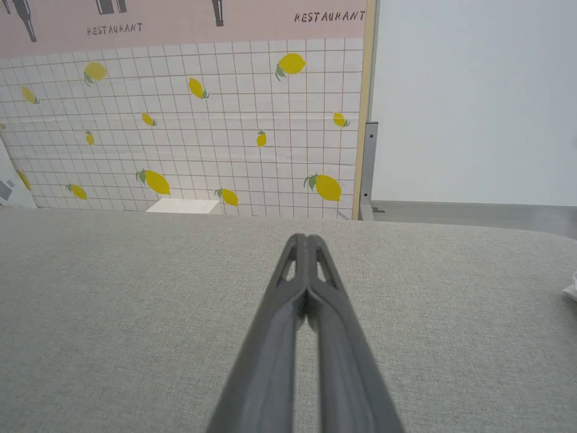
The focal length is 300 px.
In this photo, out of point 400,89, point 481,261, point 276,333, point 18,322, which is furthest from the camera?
point 400,89

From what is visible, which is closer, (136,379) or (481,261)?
(136,379)

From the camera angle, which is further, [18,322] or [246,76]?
[246,76]

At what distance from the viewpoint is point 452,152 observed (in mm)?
996

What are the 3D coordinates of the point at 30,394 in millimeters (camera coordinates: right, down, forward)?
(-191, 132, 214)

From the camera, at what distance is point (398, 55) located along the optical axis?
0.889 m

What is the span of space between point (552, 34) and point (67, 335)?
1258 millimetres

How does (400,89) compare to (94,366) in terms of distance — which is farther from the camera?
(400,89)

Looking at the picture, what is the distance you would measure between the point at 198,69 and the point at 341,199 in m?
0.574

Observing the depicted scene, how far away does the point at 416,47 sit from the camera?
87.0cm

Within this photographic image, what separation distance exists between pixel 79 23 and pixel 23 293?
878 millimetres

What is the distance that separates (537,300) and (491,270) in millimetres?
52

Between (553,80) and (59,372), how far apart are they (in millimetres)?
1273

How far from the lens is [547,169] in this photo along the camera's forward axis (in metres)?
0.966

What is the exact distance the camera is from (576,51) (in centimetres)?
79.7

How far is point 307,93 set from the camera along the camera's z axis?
821 millimetres

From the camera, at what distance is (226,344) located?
9.64 inches

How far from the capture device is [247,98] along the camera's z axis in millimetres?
855

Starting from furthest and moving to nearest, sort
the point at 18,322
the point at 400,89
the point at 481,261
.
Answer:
the point at 400,89, the point at 481,261, the point at 18,322

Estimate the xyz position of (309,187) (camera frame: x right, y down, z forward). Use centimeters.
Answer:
(6.8, -9.3, 95.3)

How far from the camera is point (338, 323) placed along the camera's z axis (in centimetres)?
7.0

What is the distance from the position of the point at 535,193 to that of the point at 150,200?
138.6cm

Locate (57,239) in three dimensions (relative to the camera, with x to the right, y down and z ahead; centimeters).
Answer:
(-32.7, 3.2, 41.8)
